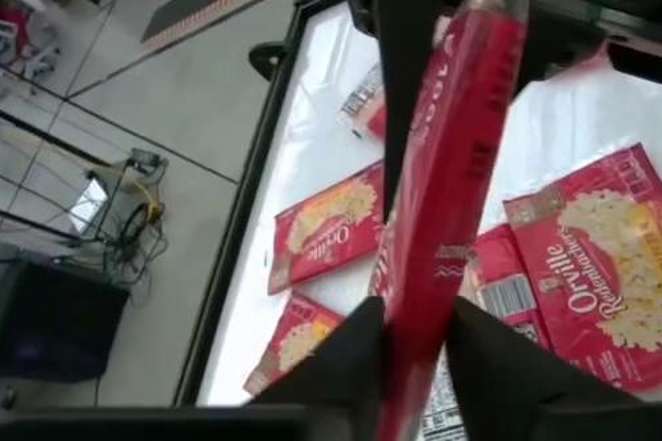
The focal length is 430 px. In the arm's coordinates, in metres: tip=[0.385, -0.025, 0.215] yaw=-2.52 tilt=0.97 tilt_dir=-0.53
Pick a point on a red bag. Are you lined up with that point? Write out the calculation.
Red bag: at (472, 71)
Spot straight below the gripper: (421, 316)
Gap right in the image ≈ 0.031 m
Gap up in the image ≈ 0.033 m
Image right, in the arm's axes = (cos(yaw), sin(yaw)) = (cos(-2.52), sin(-2.52)) = (-0.813, -0.582)
Image up, in the arm's axes = (-sin(yaw), cos(yaw)) = (0.582, -0.813)
Move = gap right × image right + gap up × image up = 0.031 × (-0.813, -0.582) + 0.033 × (0.582, -0.813) = (-0.006, -0.045) m
Goal = tip + move = (0.385, -0.025) + (-0.006, -0.045) = (0.379, -0.070) m
Distance to move = √((-0.006)² + (-0.045)²) = 0.045 m
Lined up (within 0.02 m)? 0.045 ≥ 0.02, so no
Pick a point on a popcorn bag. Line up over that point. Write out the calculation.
Popcorn bag: at (646, 324)
Spot straight below the gripper: (421, 316)
Gap right in the image ≈ 0.054 m
Gap up in the image ≈ 0.045 m
Image right, in the arm's axes = (cos(yaw), sin(yaw)) = (cos(-2.52), sin(-2.52)) = (-0.813, -0.582)
Image up, in the arm's axes = (-sin(yaw), cos(yaw)) = (0.582, -0.813)
Move = gap right × image right + gap up × image up = 0.054 × (-0.813, -0.582) + 0.045 × (0.582, -0.813) = (-0.018, -0.068) m
Goal = tip + move = (0.385, -0.025) + (-0.018, -0.068) = (0.367, -0.093) m
Distance to move = √((-0.018)² + (-0.068)²) = 0.070 m
Already lined up (within 0.02 m)? 0.070 ≥ 0.02, so no
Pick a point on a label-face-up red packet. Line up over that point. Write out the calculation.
Label-face-up red packet: at (308, 321)
Spot straight below the gripper: (421, 316)
Gap right in the image ≈ -0.212 m
Gap up in the image ≈ 0.092 m
Image right, in the arm's axes = (cos(yaw), sin(yaw)) = (cos(-2.52), sin(-2.52)) = (-0.813, -0.582)
Image up, in the arm's axes = (-sin(yaw), cos(yaw)) = (0.582, -0.813)
Move = gap right × image right + gap up × image up = -0.212 × (-0.813, -0.582) + 0.092 × (0.582, -0.813) = (0.226, 0.049) m
Goal = tip + move = (0.385, -0.025) + (0.226, 0.049) = (0.611, 0.024) m
Distance to move = √(0.226² + 0.049²) = 0.231 m
Already lined up (within 0.02 m)? 0.231 ≥ 0.02, so no
